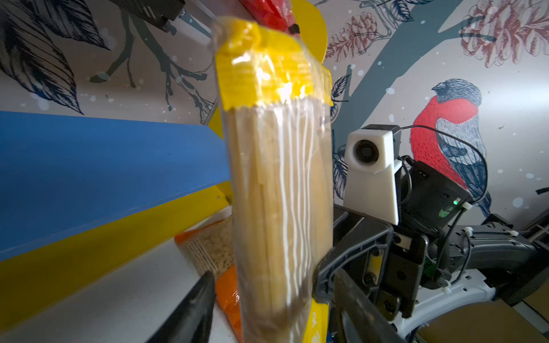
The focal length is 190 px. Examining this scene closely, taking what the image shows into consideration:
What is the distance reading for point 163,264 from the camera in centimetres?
36.7

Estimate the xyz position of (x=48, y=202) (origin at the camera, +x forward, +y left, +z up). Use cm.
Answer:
(20.4, 23.9, -3.5)

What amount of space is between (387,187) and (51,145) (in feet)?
1.32

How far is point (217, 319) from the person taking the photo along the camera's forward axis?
1.155ft

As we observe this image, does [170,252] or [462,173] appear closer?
[170,252]

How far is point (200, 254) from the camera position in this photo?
0.40 m

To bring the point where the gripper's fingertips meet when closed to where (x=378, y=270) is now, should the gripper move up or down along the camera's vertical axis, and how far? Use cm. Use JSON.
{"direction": "down", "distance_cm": 2.7}

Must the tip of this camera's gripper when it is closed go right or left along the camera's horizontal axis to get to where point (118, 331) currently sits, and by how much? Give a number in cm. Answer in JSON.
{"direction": "left", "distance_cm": 21.5}

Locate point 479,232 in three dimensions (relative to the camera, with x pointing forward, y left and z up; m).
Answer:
(0.303, -0.325, -0.096)

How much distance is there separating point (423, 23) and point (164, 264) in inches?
33.46

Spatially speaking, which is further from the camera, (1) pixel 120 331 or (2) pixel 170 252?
(2) pixel 170 252

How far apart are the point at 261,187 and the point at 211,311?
5.6cm

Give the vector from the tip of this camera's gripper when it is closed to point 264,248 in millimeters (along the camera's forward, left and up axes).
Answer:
(-25, 2, 24)

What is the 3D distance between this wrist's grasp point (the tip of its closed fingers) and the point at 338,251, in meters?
0.06

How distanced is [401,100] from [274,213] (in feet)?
2.22

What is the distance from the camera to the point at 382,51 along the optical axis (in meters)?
0.58

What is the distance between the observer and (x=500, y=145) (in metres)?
0.52

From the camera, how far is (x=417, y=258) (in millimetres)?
157

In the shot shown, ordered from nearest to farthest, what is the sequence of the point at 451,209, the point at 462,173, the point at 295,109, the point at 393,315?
the point at 295,109
the point at 393,315
the point at 451,209
the point at 462,173

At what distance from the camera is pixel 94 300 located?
0.28 m

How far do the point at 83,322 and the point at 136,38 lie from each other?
539 millimetres

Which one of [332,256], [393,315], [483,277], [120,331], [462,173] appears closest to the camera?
[332,256]

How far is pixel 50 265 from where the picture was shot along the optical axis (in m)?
0.27

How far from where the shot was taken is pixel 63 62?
0.40m

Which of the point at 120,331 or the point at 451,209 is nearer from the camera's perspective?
the point at 451,209

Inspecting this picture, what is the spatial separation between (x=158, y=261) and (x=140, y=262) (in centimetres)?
3.0

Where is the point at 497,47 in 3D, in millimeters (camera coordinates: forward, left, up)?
(490, -572, 286)
